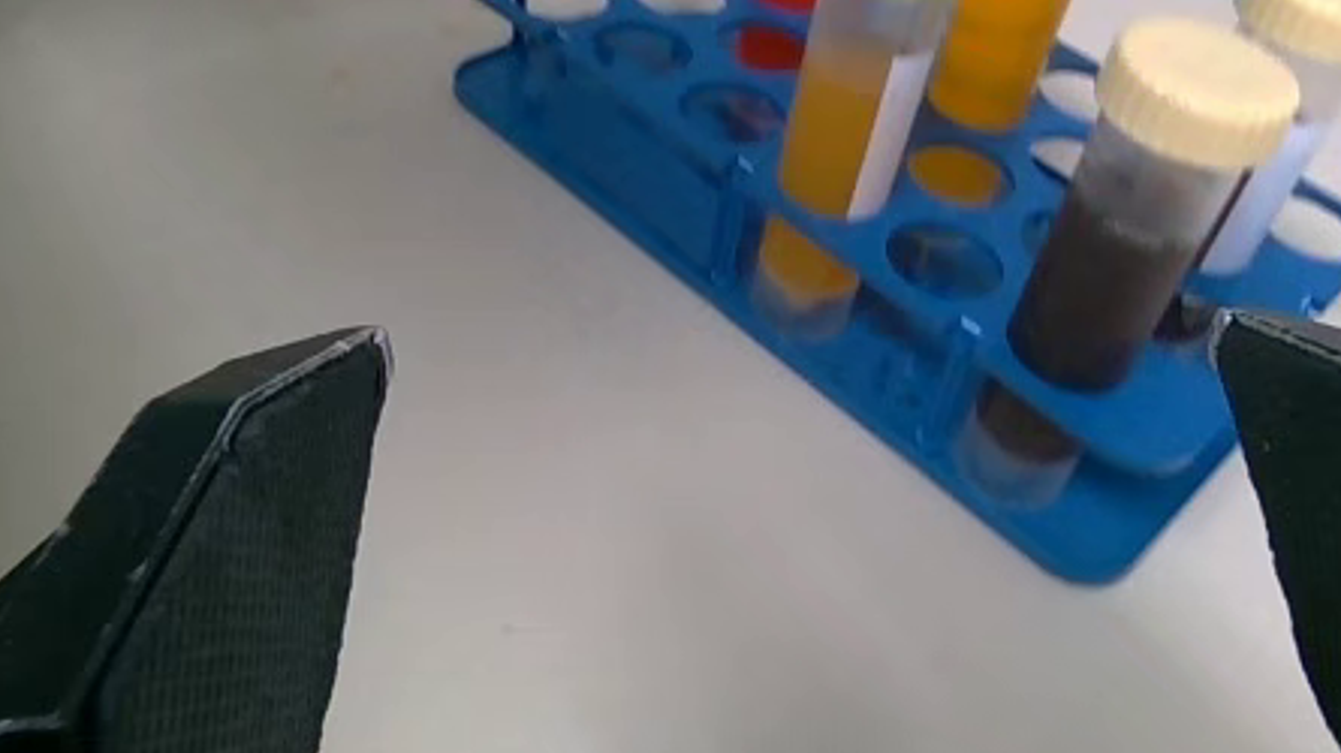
Consider the blue rack @ (634, 103). Is the cream cap @ (1188, 88) to its right or its left in the image? Answer: right
Considering the gripper fingers open to 2 in, is the cream cap @ (1188, 88) narrow enough to fit between them? Answer: yep
